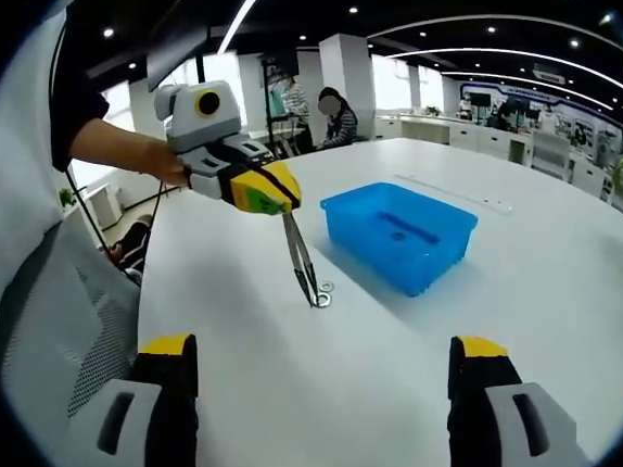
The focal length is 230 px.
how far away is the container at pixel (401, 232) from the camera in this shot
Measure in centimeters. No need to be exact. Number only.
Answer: 30
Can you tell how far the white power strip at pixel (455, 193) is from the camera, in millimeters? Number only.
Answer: 397
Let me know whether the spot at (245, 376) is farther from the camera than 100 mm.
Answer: yes
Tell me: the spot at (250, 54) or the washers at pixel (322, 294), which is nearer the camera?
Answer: washers at pixel (322, 294)
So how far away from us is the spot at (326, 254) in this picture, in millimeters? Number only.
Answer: 285
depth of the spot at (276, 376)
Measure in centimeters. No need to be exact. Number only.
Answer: 15
